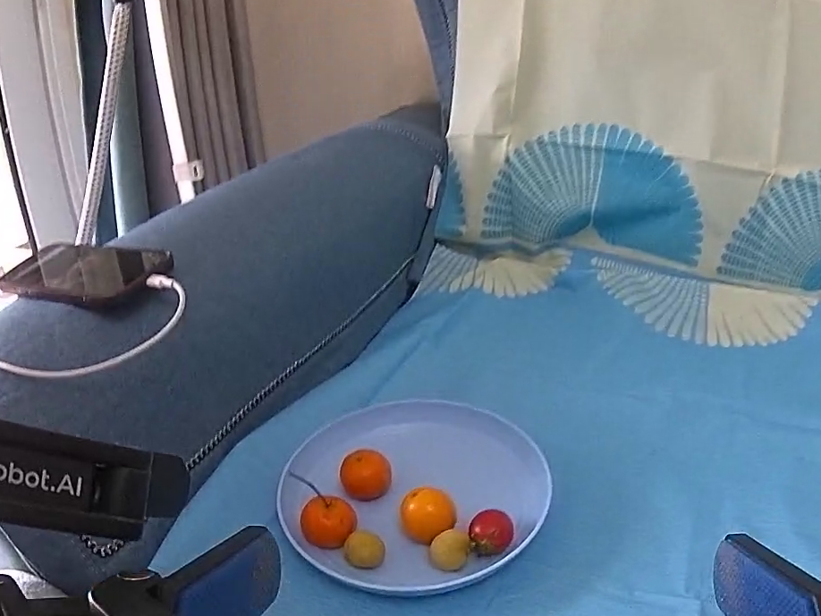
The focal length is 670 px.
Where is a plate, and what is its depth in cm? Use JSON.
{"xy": [462, 451], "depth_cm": 52.8}
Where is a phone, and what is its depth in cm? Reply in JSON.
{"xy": [70, 273], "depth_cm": 44.6}
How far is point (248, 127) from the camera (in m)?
1.104
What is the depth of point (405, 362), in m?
0.638
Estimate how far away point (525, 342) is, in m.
0.679
